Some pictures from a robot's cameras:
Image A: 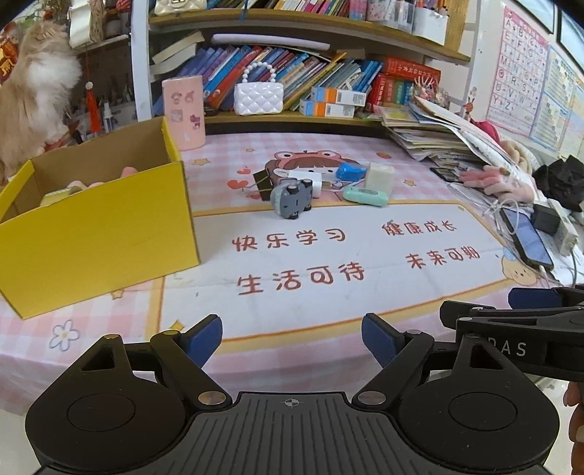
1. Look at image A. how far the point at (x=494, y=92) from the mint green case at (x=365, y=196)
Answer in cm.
123.6cm
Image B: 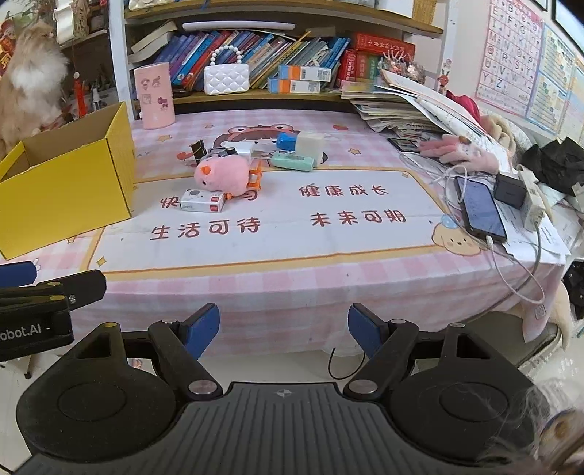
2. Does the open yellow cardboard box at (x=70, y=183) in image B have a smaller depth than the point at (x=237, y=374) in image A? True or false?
false
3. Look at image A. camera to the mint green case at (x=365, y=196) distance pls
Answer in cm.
38.7cm
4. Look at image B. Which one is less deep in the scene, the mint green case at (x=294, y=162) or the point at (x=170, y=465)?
the point at (x=170, y=465)
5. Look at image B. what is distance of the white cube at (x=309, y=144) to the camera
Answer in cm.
40.9cm
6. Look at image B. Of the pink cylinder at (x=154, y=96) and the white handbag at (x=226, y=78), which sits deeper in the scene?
the white handbag
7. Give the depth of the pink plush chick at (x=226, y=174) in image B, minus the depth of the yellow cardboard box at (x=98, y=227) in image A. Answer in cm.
13.9cm
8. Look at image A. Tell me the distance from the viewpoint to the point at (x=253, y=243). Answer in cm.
31.2cm
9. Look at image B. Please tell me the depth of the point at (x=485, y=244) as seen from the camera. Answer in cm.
31.6cm
